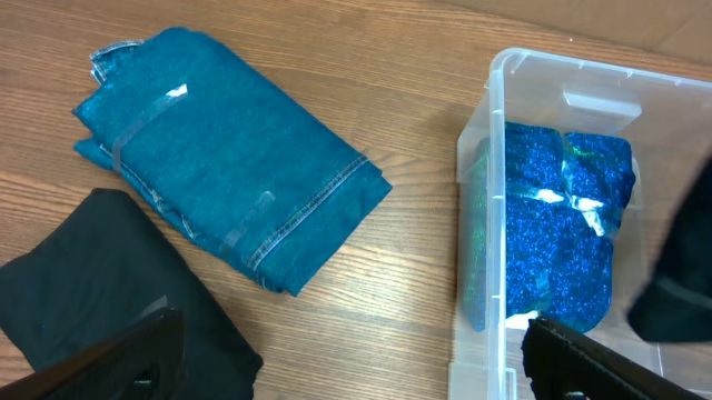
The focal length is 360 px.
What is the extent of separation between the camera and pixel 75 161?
399mm

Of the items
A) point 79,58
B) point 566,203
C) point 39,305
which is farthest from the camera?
point 79,58

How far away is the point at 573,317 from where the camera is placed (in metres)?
0.372

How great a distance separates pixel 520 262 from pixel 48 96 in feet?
1.839

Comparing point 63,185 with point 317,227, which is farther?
point 63,185

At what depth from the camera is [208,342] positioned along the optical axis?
0.316 m

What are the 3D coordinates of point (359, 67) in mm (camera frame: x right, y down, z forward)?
(2, -177, 476)

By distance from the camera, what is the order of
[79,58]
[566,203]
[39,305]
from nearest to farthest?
[39,305]
[566,203]
[79,58]

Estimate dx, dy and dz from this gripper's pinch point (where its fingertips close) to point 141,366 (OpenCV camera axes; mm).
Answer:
(-46, 2, -18)

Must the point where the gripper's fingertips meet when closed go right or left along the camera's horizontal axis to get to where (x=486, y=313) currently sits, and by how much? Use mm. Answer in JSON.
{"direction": "right", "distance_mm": 98}

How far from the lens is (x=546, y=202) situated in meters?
0.378

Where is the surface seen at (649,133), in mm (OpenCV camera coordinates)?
(347, -80, 426)

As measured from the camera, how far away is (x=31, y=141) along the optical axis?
0.400 meters

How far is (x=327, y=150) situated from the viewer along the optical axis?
0.388 metres

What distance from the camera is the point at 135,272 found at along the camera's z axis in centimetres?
32.4

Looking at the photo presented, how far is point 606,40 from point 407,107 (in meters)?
0.339

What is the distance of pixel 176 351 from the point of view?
0.092 meters

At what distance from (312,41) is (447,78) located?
188mm

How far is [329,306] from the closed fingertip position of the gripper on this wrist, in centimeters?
30.1

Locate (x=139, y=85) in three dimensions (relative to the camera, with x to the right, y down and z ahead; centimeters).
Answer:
(-21.8, -11.6, 35.8)

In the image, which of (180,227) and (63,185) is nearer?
(180,227)

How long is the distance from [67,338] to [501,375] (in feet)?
1.187

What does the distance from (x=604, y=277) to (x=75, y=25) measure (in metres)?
0.690

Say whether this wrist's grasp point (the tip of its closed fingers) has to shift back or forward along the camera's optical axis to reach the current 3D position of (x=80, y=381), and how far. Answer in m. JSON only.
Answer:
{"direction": "back", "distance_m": 0.035}

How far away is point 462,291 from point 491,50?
340 millimetres

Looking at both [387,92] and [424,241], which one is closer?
[424,241]

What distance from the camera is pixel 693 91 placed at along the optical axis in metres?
0.357
